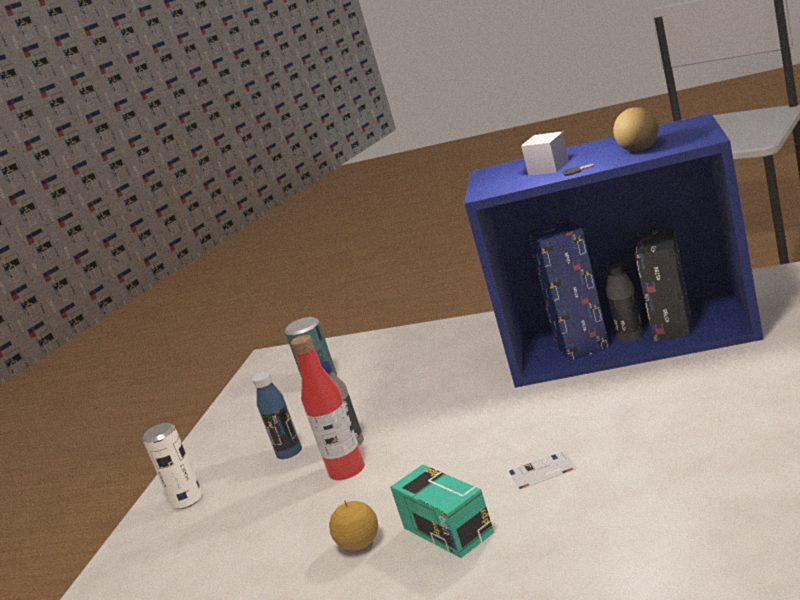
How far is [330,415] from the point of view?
4.950 ft

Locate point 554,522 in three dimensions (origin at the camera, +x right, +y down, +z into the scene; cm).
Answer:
(20.0, 28.7, 129.9)

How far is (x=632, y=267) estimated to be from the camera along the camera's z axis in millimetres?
1736

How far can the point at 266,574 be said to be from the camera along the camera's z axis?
4.514 ft

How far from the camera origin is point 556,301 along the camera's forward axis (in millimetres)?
1622

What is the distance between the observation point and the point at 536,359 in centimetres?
170.3

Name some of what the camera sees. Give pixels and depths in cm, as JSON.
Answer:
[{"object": "can", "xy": [172, 465], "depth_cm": 157.6}, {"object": "box", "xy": [442, 510], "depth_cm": 126.9}]

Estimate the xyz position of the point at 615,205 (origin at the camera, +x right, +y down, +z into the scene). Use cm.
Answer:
(36.3, -15.9, 169.6)

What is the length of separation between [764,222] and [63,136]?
3092 millimetres

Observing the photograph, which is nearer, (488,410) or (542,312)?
(488,410)

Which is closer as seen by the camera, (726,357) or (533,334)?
(726,357)

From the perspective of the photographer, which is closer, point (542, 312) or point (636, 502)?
point (636, 502)

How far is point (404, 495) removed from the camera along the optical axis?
133.3 cm

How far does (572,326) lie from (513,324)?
0.367ft

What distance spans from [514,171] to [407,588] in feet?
2.30

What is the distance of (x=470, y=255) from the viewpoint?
13.711 ft

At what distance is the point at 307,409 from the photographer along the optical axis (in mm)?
1513

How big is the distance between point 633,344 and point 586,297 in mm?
115
